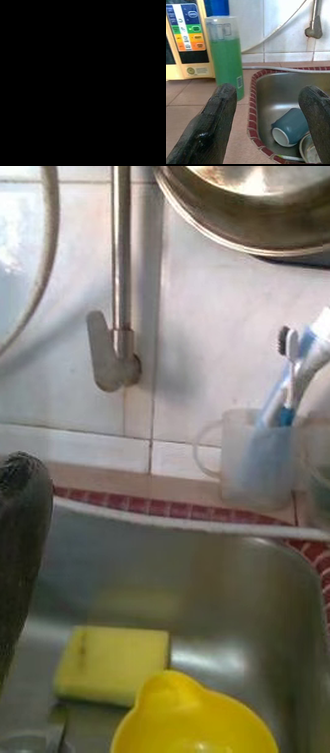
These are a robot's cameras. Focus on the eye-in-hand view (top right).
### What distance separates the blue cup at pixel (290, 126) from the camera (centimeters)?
The blue cup at pixel (290, 126) sits about 34.3 cm away.

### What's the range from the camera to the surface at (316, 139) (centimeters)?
The camera is 7.8 cm from the surface at (316, 139).

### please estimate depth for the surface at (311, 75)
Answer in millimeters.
I'd estimate 439 mm.

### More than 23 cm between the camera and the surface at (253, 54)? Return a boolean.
true

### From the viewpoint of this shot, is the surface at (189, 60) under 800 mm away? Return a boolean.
true

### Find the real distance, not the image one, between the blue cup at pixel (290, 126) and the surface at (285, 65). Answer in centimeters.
Looks like 21.8 cm.

